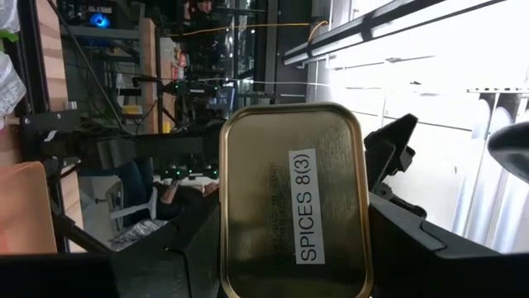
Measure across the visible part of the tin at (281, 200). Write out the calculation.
Actual span ≈ 4.8 cm
Edges: (221, 200), (367, 200)
Span in pixels = 367 - 221 = 146 px
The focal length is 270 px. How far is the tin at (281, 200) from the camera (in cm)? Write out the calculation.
Depth = focal length × actual span / span in pixels = 270 × 4.8 / 146 = 8.9 cm
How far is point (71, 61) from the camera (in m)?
1.98
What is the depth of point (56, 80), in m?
0.61
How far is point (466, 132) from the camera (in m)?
2.19
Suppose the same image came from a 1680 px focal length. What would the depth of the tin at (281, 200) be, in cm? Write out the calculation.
Depth = focal length × actual span / span in pixels = 1680 × 4.8 / 146 = 55.2 cm
